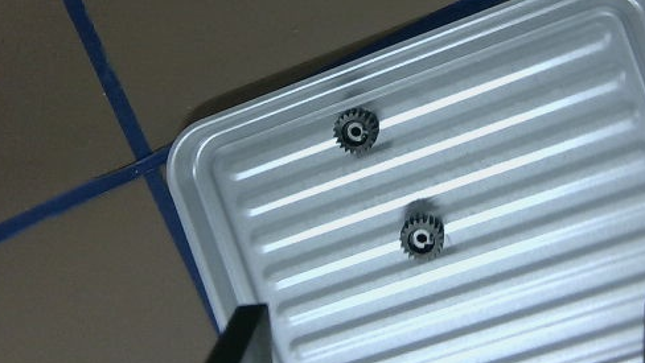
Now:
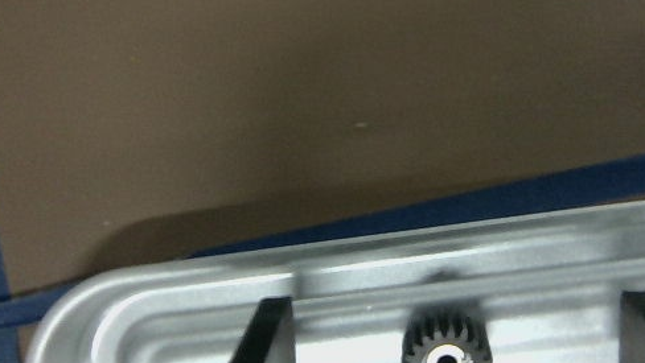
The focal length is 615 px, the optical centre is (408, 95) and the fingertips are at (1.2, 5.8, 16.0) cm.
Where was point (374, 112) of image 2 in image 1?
[300, 22]
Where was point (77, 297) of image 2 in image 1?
[183, 137]
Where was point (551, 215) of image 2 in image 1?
[394, 46]
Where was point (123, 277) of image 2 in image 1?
[202, 124]
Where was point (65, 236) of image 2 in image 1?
[171, 116]
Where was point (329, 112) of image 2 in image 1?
[279, 28]
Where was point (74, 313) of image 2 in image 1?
[184, 145]
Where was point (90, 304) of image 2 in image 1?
[190, 140]
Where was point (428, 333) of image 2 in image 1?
[346, 121]
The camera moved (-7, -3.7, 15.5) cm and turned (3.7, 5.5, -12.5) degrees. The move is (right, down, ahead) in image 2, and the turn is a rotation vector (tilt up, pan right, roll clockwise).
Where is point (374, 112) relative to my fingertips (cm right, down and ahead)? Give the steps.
Match in image 1: (300, 22)
Lens distortion: small
With the camera's turn undone = (300, 22) rotated by (-3.7, -5.5, 12.5) degrees = (254, 32)
Disparity in x = 254 - 374 = -120 px
Pixels from centre = 254 - 408 = -154 px
Depth = (focal length · move right - pixels from centre · move ahead) / disparity = (615 · (-7) - (-154) · 15.5) / (-120) = (-4305 - (-2387)) / (-120) = -1918 / (-120) = 16.0 cm
Right of the camera = (x - centre x) · depth / focal length = (374 - 408) · 16.0 / 615 = -0.9 cm
Down from the camera = (y - centre y) · depth / focal length = (112 - 95) · 16.0 / 615 = 0.4 cm
Offset = (right, down, depth) - fingertips = (-0.9, 0.4, 16.0) - (1.2, 5.8, 16.0) = (-2.1, -5.4, 0.0) cm
Would the fingertips close on that exact spot? no
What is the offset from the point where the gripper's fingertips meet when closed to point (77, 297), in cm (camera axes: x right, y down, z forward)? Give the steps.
Match in image 1: (183, 137)
Lens distortion: small
With the camera's turn undone = (183, 137) rotated by (-3.7, -5.5, 12.5) degrees = (104, 121)
Disparity in y = 121 - 297 = -176 px
Pixels from centre = 121 - 95 = 26 px
Depth = (focal length · move down - pixels from centre · move ahead) / disparity = (615 · (-3.7) - 26 · 15.5) / (-176) = (-2275.5 - 403) / (-176) = -2678.5 / (-176) = 15.2 cm
Right of the camera = (x - centre x) · depth / focal length = (77 - 408) · 15.2 / 615 = -8.2 cm
Down from the camera = (y - centre y) · depth / focal length = (297 - 95) · 15.2 / 615 = 5.0 cm
Offset = (right, down, depth) - fingertips = (-8.2, 5.0, 15.2) - (1.2, 5.8, 16.0) = (-9.4, -0.8, -0.8) cm
Would the fingertips close on that exact spot? no
